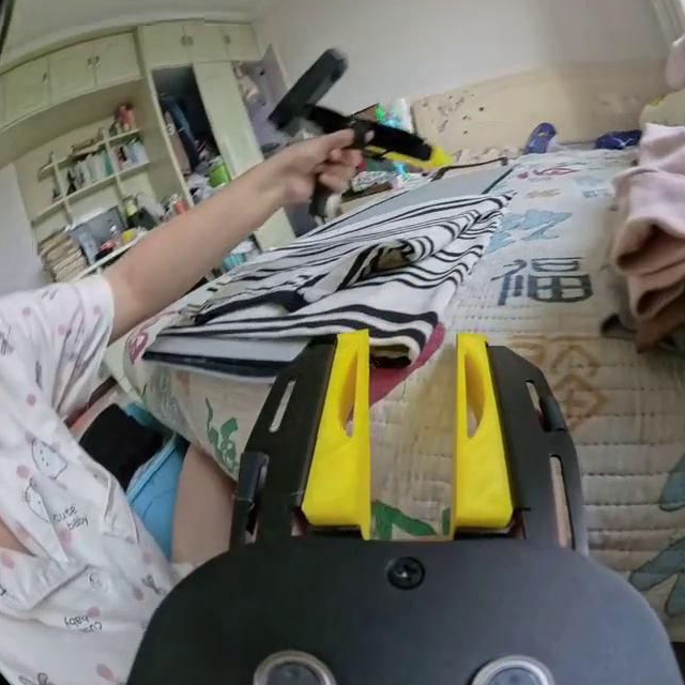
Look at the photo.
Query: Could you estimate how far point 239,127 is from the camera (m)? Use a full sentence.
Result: Measured from the camera, point 239,127 is 3.454 m away.
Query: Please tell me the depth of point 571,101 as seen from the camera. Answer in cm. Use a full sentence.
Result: The camera sees point 571,101 at a depth of 177.3 cm.
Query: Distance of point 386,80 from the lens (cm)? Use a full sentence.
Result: From the lens, point 386,80 is about 281.9 cm away.
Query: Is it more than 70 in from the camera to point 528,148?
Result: yes
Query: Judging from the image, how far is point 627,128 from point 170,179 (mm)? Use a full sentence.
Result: The distance from point 627,128 to point 170,179 is 5028 mm.
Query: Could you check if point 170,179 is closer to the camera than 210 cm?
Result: no
